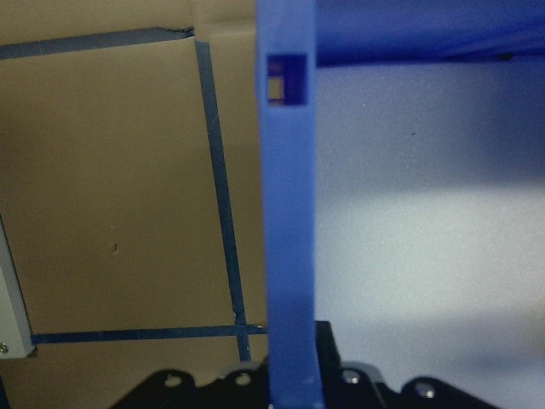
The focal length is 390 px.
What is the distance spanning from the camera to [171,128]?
30.5cm

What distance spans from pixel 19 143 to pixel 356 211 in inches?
10.69

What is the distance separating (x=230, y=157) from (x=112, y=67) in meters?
0.11

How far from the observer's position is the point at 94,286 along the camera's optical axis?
0.34 meters

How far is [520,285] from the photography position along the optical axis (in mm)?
302

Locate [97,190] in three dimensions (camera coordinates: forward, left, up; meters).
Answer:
(0.320, 0.145, 0.011)

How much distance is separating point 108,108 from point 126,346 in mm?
209

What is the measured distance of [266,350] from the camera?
34.8 cm

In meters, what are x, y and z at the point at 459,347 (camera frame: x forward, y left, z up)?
(0.318, -0.149, -0.116)

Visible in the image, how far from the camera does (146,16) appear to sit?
28.6cm

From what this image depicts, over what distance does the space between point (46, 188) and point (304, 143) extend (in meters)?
0.31

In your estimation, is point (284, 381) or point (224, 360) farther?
point (224, 360)

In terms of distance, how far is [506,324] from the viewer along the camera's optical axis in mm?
311

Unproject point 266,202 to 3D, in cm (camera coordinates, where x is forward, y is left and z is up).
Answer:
(8.9, 0.2, 0.0)

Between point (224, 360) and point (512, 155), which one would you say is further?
point (224, 360)

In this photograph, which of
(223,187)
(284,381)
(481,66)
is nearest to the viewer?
(284,381)

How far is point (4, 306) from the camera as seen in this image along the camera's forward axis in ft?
1.12

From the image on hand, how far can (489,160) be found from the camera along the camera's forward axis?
278mm

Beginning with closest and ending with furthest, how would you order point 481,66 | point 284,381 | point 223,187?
point 284,381
point 481,66
point 223,187

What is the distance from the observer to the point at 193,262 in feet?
1.09

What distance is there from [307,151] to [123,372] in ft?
1.16

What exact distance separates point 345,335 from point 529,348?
0.15 metres
